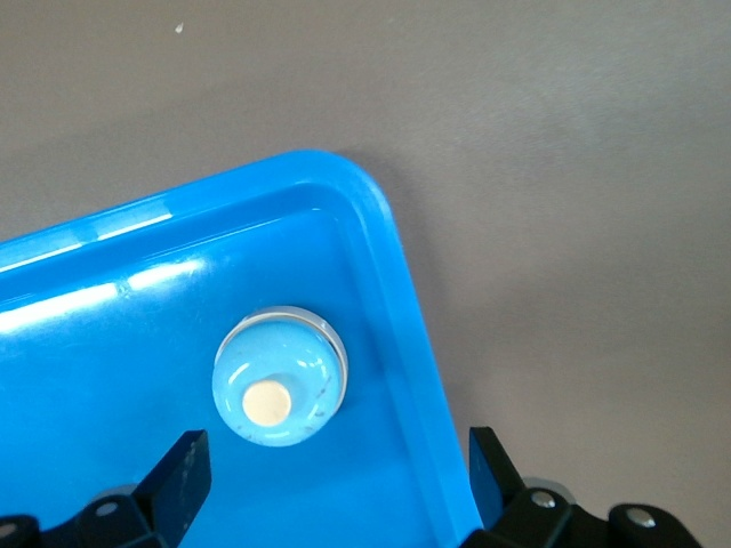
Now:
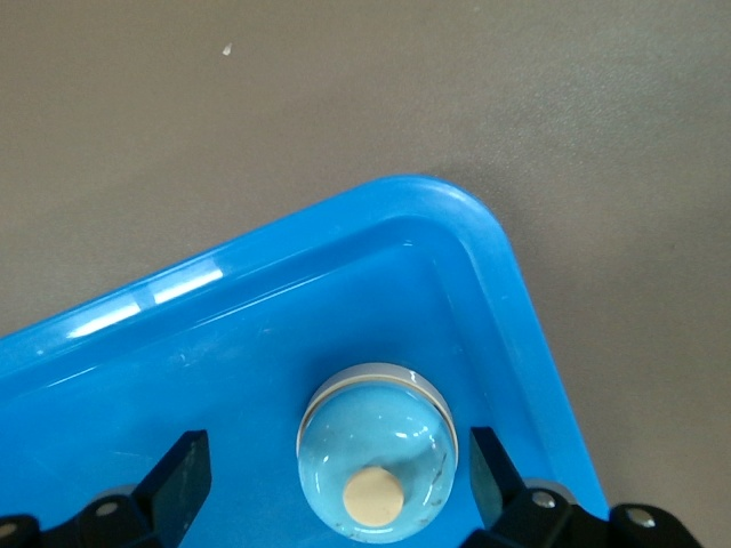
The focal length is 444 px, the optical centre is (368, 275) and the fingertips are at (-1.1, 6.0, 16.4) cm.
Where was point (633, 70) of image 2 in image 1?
[510, 86]
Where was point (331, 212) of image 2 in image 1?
[254, 174]
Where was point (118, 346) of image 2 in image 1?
[62, 274]
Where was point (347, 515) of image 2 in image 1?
[245, 416]
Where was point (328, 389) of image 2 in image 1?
[245, 322]
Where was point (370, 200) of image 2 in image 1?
[286, 167]
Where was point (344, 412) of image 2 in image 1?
[254, 339]
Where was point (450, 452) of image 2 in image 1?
[336, 378]
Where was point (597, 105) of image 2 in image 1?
[482, 111]
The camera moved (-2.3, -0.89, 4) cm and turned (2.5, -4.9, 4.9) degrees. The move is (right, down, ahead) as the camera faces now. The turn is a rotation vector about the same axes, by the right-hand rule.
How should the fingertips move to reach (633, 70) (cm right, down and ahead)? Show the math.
Match in image 1: (510, 86)
Lens distortion: small
Corrected for the turn = (510, 86) rotated by (-2.5, 4.9, -4.9) degrees = (534, 90)
Disparity in x = 534 − 633 = -99 px
Pixels from centre = 534 − 368 = 166 px
Depth = (focal length × move right − pixels from centre × move ahead) / disparity = (444 × (-2.3) − 166 × 4) / (-99) = (-1021.2 − 664) / (-99) = -1685.2 / (-99) = 17.0 cm
Right of the camera ≈ 10.3 cm
Down from the camera ≈ -8.0 cm
Offset = (right, down, depth) − fingertips = (10.3, -8.0, 17.0) − (-1.1, 6.0, 16.4) = (11.4, -14.0, 0.6) cm
Between the fingers? no
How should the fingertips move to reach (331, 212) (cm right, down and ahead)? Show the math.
Match in image 1: (254, 174)
Lens distortion: small
Corrected for the turn = (254, 174) rotated by (-2.5, 4.9, -4.9) degrees = (287, 204)
Disparity in x = 287 − 331 = -44 px
Pixels from centre = 287 − 368 = -81 px
Depth = (focal length × move right − pixels from centre × move ahead) / disparity = (444 × (-2.3) − (-81) × 4) / (-44) = (-1021.2 − (-324)) / (-44) = -697.2 / (-44) = 15.8 cm
Right of the camera = (x − centre x) × depth / focal length = (331 − 368) × 15.8 / 444 = -1.3 cm
Down from the camera = (y − centre y) × depth / focal length = (212 − 275) × 15.8 / 444 = -2.2 cm
Offset = (right, down, depth) − fingertips = (-1.3, -2.2, 15.8) − (-1.1, 6.0, 16.4) = (-0.2, -8.2, -0.6) cm
Between the fingers? no
